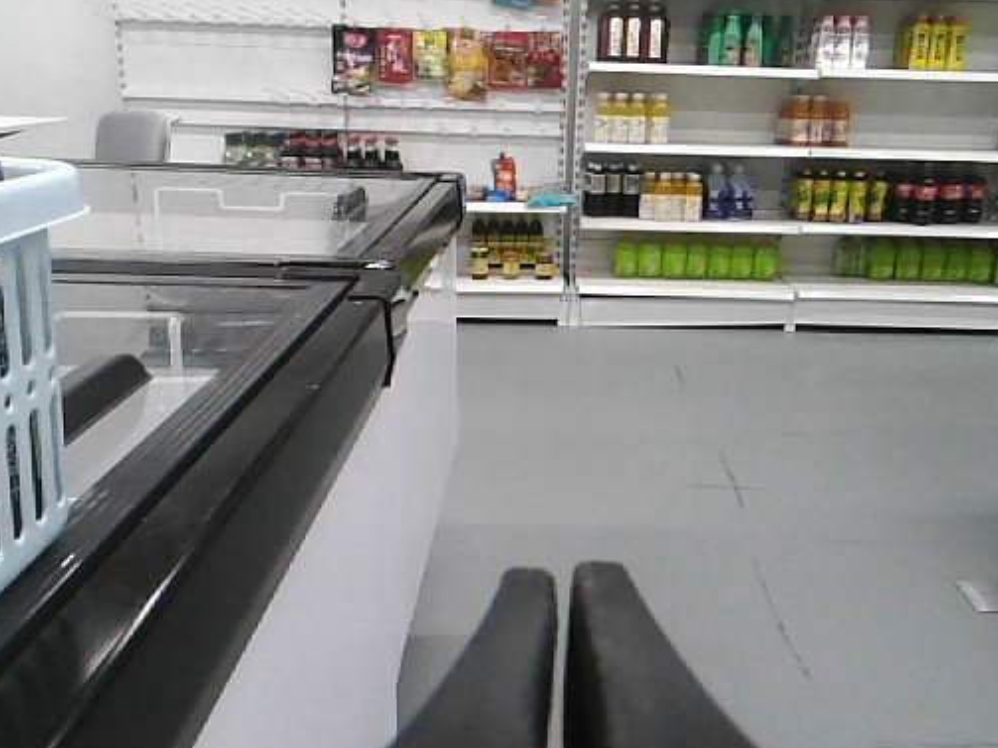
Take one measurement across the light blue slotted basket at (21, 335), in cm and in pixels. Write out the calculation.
Physical size ≈ 16.4 cm
Opposite edges: (21, 159), (21, 572)
Size in the image = 572 − 159 = 413 px
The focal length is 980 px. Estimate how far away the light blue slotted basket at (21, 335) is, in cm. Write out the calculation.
Distance = focal length × physical size ÷ size in the image = 980 × 16.4 ÷ 413 = 38.9 cm
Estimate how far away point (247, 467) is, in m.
0.502
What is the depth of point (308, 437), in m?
0.599
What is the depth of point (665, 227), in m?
4.006
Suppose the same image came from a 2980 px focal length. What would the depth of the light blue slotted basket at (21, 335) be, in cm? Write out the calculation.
Distance = focal length × physical size ÷ size in the image = 2980 × 16.4 ÷ 413 = 118.3 cm
